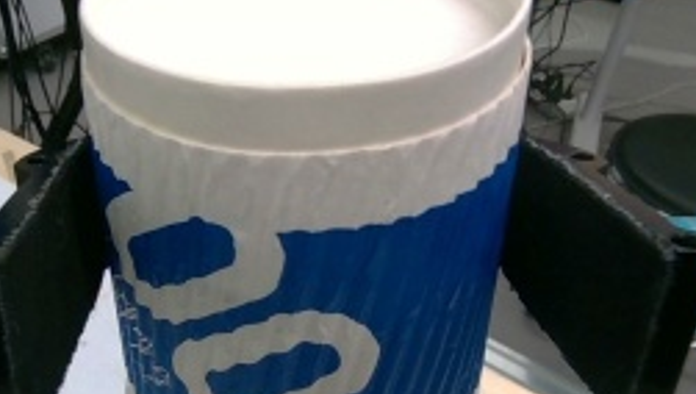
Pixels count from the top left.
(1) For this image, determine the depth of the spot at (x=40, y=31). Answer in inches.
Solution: The spot at (x=40, y=31) sits about 74.3 in away.
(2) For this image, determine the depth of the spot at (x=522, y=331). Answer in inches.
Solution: The spot at (x=522, y=331) sits about 53.8 in away.
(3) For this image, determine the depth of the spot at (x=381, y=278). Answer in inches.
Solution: The spot at (x=381, y=278) sits about 3.0 in away.
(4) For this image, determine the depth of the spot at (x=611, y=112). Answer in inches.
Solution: The spot at (x=611, y=112) sits about 79.1 in away.
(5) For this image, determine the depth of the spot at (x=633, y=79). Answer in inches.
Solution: The spot at (x=633, y=79) sits about 85.6 in away.
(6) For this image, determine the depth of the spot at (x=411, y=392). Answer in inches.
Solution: The spot at (x=411, y=392) sits about 3.5 in away.
